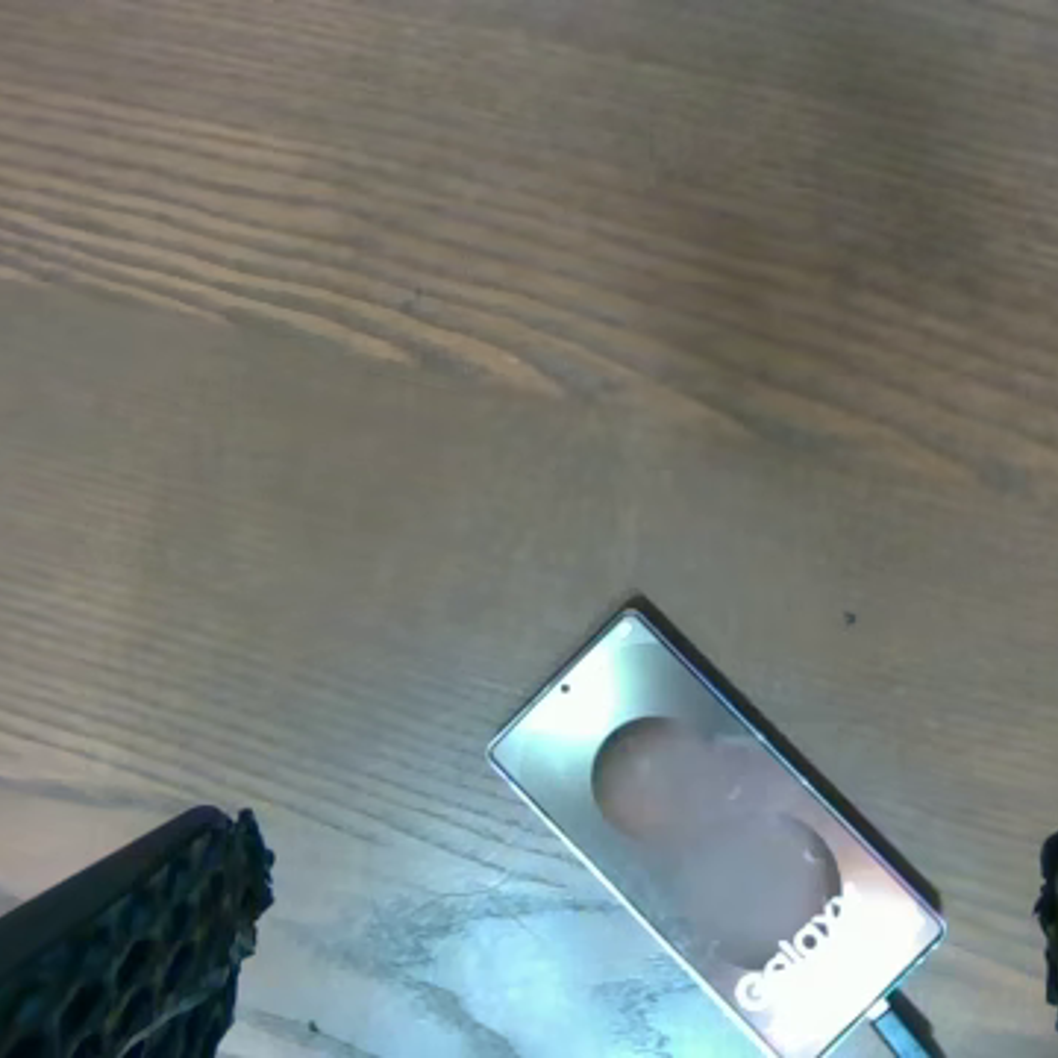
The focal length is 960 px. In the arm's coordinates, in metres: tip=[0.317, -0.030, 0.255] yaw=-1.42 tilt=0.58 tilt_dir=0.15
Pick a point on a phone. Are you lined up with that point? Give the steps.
Phone: pixel (645, 762)
Where the gripper would land: (655, 711)
Gap right in the image ≈ -0.004 m
Gap up in the image ≈ -0.019 m
Image right, in the arm's axes = (cos(yaw), sin(yaw)) = (cos(-1.42), sin(-1.42)) = (0.150, -0.989)
Image up, in the arm's axes = (-sin(yaw), cos(yaw)) = (0.989, 0.150)
Move = gap right × image right + gap up × image up = -0.004 × (0.150, -0.989) + (-0.019) × (0.989, 0.150) = (-0.019, 0.001) m
New position = tip + move = (0.317, -0.030) + (-0.019, 0.001) = (0.298, -0.029) m
Length of the move = √((-0.019)² + 0.001²) = 0.019 m
Lined up (within 0.02 m)? 0.019 < 0.02, so yes
